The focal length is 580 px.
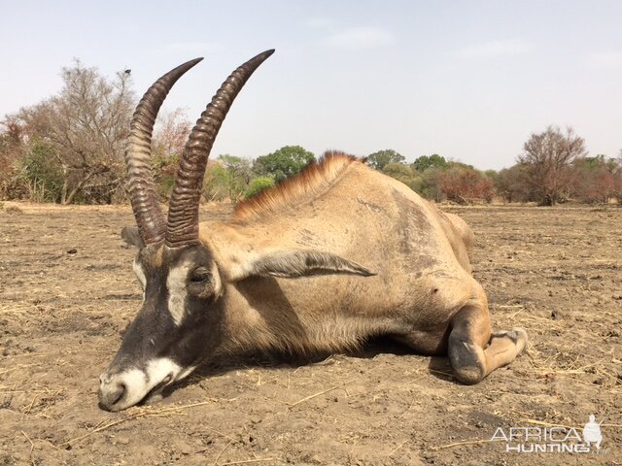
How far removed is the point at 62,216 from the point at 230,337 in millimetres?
18481

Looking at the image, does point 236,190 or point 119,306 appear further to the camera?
point 236,190

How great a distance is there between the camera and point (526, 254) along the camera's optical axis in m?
11.3

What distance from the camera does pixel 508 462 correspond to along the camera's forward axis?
319 cm

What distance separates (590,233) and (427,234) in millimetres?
11709

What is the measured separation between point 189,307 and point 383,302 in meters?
1.64

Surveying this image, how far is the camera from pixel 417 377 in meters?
4.51

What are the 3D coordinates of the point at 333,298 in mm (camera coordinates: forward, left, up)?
(4793, -188, -539)

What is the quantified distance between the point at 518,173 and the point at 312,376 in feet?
125

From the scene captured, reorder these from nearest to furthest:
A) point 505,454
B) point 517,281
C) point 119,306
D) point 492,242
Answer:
point 505,454 → point 119,306 → point 517,281 → point 492,242

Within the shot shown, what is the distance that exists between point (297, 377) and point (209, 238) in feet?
4.27

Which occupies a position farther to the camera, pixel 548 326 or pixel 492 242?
pixel 492 242

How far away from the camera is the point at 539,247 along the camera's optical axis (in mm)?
12484

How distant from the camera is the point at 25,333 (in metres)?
5.89

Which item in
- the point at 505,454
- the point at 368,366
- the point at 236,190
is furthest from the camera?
the point at 236,190

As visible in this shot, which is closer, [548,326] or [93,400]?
[93,400]

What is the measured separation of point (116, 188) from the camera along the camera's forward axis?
30.7 metres

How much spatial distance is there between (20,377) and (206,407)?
1.70 metres

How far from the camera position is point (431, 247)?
5156 millimetres

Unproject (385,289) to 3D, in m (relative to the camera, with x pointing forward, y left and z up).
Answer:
(4.86, -0.62, -0.47)

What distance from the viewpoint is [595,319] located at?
20.7 feet

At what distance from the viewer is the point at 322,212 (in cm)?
517

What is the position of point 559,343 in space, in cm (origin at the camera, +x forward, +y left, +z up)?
(548, -234, -104)
